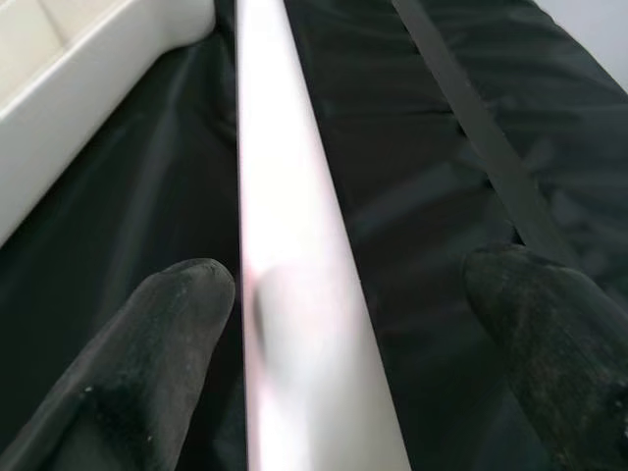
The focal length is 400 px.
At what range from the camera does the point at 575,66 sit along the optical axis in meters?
0.225

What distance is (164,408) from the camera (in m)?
0.062

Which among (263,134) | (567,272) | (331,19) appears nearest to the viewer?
(567,272)

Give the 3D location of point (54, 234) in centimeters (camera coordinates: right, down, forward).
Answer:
(-10.4, 0.1, 15.9)

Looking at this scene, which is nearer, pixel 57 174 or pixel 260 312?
pixel 260 312

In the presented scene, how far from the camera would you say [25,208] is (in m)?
0.158

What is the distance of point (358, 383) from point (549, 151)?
0.142 m

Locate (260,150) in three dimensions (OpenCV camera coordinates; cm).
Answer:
(-2.0, -3.1, 15.4)

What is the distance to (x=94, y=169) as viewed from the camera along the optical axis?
182 millimetres

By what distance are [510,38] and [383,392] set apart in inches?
9.39

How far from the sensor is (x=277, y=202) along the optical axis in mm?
138

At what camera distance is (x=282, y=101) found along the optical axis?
172 millimetres

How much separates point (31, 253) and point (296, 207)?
107 millimetres

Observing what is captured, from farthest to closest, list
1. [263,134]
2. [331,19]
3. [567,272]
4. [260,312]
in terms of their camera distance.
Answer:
[331,19] → [263,134] → [260,312] → [567,272]

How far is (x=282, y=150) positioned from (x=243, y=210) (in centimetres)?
3.0

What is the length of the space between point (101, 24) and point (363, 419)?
194 millimetres

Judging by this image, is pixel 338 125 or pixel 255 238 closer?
pixel 255 238

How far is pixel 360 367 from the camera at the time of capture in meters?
0.106

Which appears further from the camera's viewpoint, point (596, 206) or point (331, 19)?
point (331, 19)

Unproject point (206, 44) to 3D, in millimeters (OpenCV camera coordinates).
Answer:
(-64, -112, 238)

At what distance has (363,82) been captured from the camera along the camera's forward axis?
0.717ft

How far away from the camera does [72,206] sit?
16.8cm

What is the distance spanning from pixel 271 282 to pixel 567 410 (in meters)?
0.079
